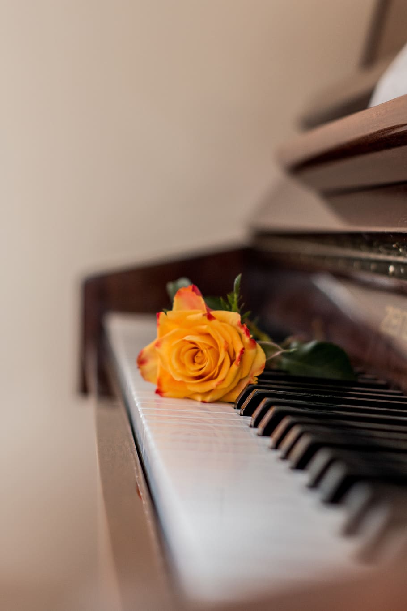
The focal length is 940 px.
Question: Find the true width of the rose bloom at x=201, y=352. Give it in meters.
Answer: 0.059 meters.

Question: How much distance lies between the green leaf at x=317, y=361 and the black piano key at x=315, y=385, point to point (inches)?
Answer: 0.9 inches.

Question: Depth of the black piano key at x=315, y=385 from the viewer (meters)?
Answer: 0.519 meters.

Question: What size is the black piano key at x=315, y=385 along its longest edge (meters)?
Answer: 0.086 meters.

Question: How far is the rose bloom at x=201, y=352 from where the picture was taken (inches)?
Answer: 19.4 inches.

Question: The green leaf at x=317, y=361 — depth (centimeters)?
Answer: 54.0 centimeters.

